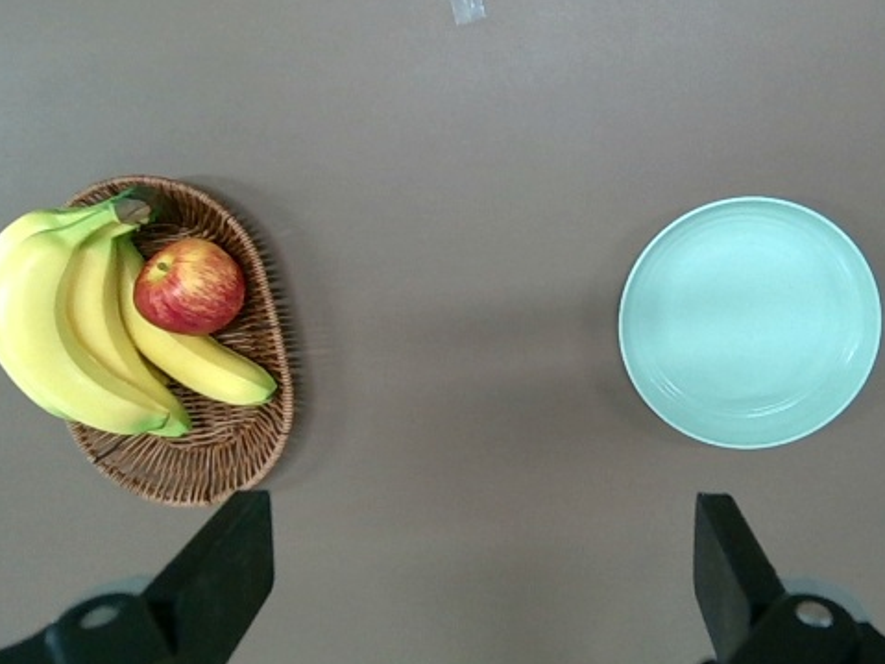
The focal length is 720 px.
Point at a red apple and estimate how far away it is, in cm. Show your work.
Location: (189, 289)
Endpoints: (155, 324), (226, 252)
Apparent span = √((226 - 155)² + (324 - 252)²) = 101 px
Actual span ≈ 7.3 cm
Depth = focal length × actual span / apparent span = 720 × 7.3 / 101 = 52.0 cm
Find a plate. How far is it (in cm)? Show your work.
Location: (752, 304)
Endpoints: (619, 322), (880, 322)
Apparent span = 880 - 619 = 261 px
Actual span ≈ 19.5 cm
Depth = focal length × actual span / apparent span = 720 × 19.5 / 261 = 53.8 cm
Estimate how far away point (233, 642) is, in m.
0.129
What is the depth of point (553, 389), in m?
0.590
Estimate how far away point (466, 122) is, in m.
0.565
